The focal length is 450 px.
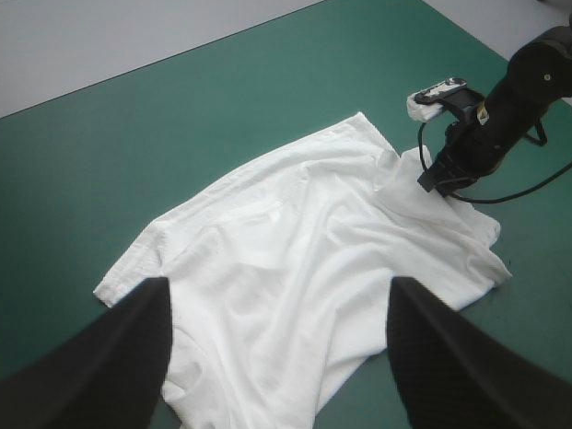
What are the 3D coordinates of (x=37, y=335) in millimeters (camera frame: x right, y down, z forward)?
(-259, 126, 482)

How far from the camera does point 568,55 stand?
39.0cm

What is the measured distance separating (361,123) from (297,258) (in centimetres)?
24.6

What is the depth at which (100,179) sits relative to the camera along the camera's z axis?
1.945ft

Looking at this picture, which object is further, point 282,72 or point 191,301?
point 282,72

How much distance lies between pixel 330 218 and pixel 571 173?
37.6 cm

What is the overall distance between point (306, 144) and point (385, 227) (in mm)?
165

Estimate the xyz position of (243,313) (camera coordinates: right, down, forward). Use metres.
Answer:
(-0.047, 0.110, 0.516)

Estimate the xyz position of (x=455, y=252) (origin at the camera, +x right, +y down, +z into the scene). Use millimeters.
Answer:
(211, 47, 579)

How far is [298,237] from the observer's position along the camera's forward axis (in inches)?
22.61

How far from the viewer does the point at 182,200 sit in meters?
0.588

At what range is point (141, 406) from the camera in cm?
9.9

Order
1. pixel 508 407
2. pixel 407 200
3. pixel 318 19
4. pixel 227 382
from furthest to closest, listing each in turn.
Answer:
1. pixel 318 19
2. pixel 407 200
3. pixel 227 382
4. pixel 508 407

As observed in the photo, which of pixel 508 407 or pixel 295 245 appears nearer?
pixel 508 407

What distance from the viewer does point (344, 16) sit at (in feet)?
2.739

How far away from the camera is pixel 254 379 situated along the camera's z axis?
479mm

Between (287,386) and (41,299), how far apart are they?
0.922 feet

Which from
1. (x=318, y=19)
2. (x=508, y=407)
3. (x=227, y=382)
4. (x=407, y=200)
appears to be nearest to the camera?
(x=508, y=407)

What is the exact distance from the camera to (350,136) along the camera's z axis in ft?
2.192

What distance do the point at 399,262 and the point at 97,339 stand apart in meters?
0.514

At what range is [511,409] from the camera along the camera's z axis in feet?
0.215

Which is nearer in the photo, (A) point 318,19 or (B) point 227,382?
(B) point 227,382
